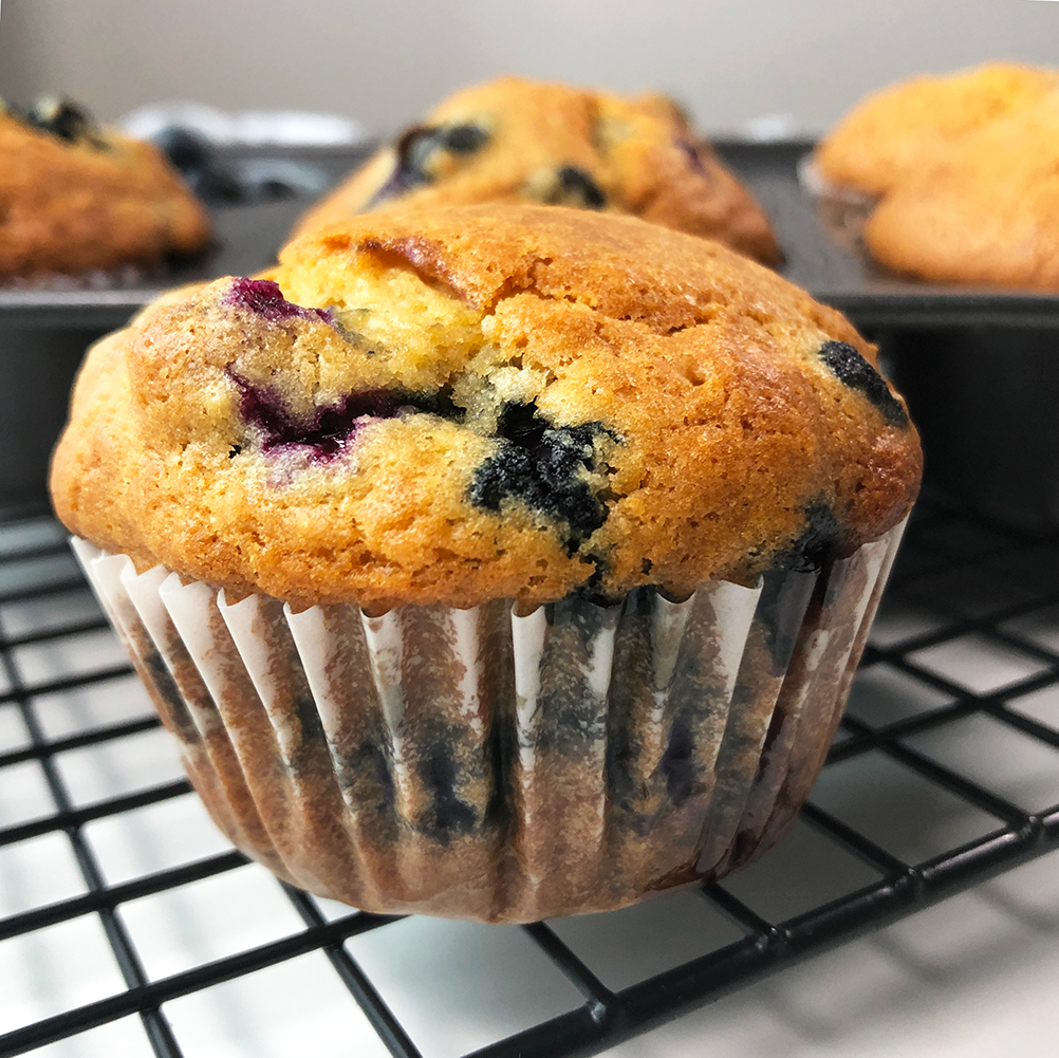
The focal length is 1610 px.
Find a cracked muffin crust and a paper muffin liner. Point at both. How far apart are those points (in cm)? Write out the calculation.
Cracked muffin crust: at (484, 422), depth: about 13.7 cm
Paper muffin liner: at (499, 728), depth: about 14.0 cm
Gap in the image plane: about 2.7 cm
Depth gap = 14.0 - 13.7 = 0.3 cm
Straight-line distance = sqrt(gap in the image plane^2 + depth gap^2) = sqrt(2.7^2 + 0.3^2) = 2.7 cm
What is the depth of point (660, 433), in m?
0.133
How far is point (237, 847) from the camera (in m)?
0.158
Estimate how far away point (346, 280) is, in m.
0.146
